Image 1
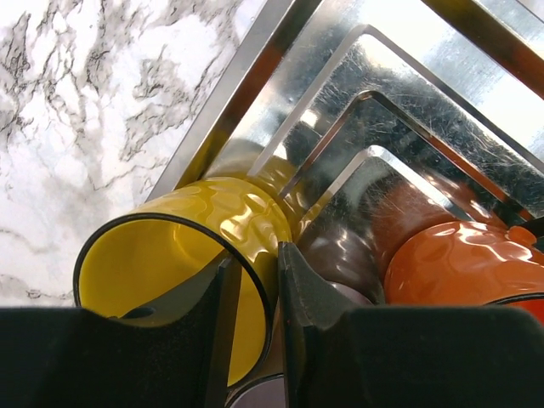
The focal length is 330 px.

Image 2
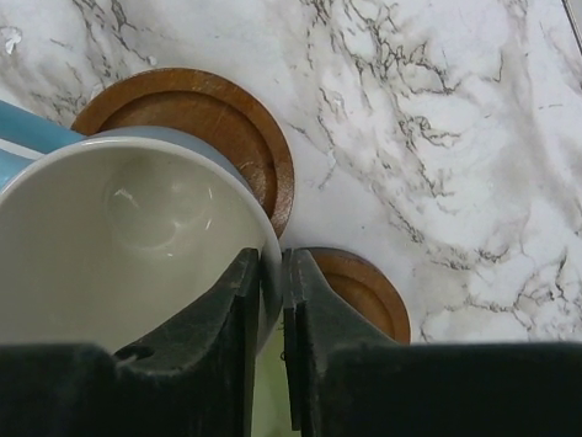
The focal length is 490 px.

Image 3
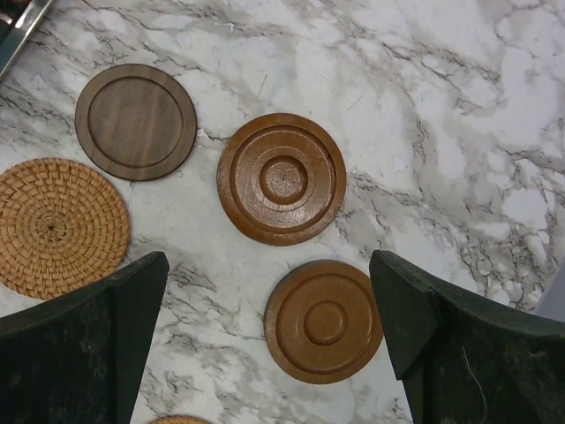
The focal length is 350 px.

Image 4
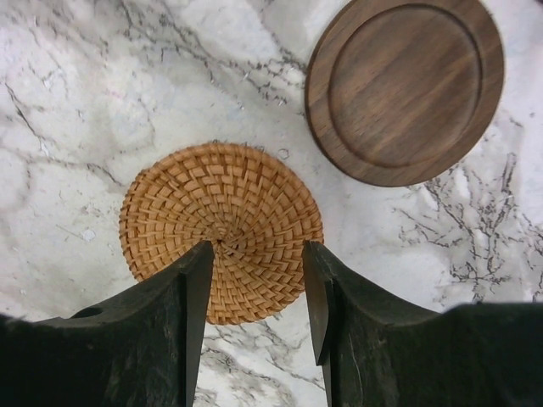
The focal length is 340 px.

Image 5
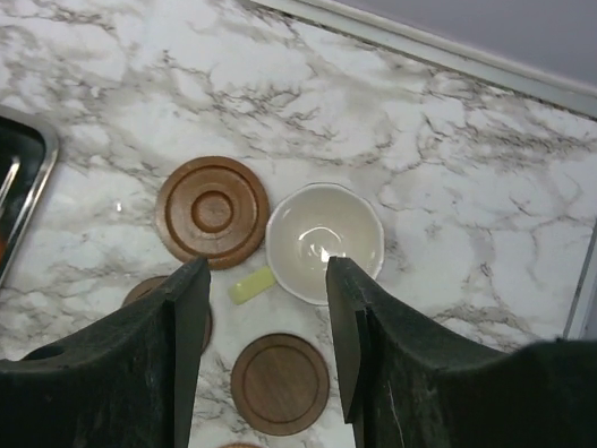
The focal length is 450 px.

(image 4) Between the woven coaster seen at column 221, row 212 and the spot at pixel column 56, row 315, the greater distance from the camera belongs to the spot at pixel column 56, row 315.
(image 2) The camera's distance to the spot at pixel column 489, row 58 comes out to 24.9 centimetres.
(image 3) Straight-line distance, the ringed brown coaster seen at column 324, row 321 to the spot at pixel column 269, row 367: 6.4 centimetres.
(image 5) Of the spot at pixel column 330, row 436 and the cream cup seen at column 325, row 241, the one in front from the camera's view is the cream cup seen at column 325, row 241.
